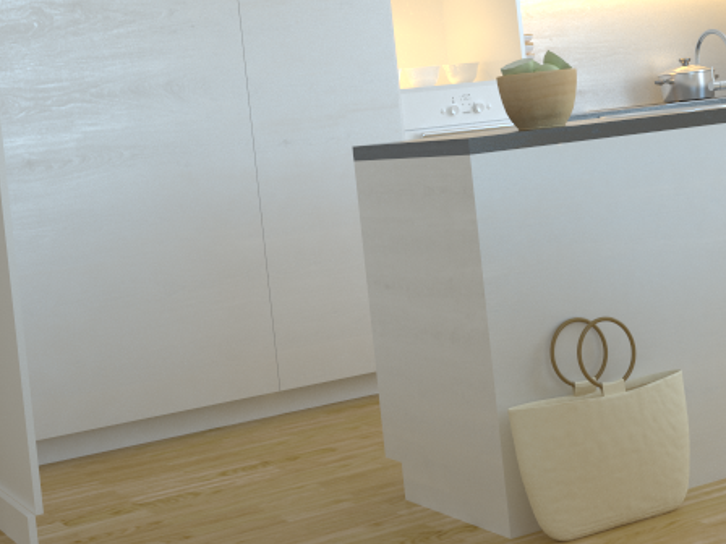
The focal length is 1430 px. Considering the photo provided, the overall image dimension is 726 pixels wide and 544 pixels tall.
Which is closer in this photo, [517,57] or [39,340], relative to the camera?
[39,340]

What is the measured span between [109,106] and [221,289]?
0.74m

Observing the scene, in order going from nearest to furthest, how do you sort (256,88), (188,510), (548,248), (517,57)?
(548,248) < (188,510) < (256,88) < (517,57)

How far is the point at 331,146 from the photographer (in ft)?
17.0

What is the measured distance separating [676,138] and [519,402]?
800 millimetres

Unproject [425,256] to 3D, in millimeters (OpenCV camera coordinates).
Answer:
(157, -40, 3609)

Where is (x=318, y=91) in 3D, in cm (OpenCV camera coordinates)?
(-16, -65, 515)

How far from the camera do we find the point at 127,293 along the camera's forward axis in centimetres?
486

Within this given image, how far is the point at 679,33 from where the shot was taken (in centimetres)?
664

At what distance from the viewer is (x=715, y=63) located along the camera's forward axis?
6.75 meters

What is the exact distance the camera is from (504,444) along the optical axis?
343 cm

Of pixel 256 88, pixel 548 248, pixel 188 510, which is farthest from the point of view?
pixel 256 88

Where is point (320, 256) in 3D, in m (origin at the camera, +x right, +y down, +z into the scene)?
(-0.15, -0.06, 5.18)

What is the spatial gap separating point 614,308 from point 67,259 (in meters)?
2.00

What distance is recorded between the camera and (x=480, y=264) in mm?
3382

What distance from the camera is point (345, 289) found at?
5.23 m

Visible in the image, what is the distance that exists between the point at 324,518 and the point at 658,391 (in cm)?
94

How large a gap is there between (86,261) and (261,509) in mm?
1238

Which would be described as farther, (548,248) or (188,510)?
(188,510)

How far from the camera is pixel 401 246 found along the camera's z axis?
3.72 meters

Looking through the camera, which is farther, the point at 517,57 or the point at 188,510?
the point at 517,57

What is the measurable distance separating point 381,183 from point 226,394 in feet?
5.01

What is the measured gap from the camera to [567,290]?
11.5 ft
